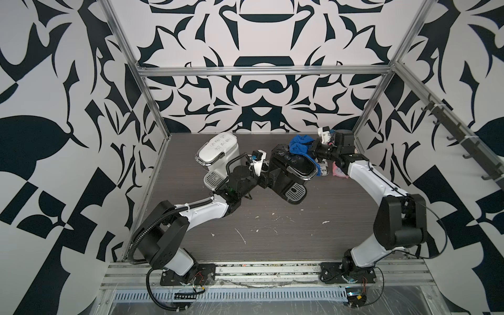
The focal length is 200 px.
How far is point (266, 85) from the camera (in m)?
1.014
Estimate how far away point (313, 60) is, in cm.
92.2
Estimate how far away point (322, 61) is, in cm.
92.6
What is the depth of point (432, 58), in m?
0.744
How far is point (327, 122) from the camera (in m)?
1.216
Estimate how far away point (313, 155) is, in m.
0.795
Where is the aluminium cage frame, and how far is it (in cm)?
(391, 69), 92.0 cm
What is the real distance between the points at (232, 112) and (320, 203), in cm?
67.3
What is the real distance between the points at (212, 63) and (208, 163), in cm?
47.0
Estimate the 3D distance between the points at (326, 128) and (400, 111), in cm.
37.3
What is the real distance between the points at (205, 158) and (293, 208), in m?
0.461
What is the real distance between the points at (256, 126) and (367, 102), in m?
0.636
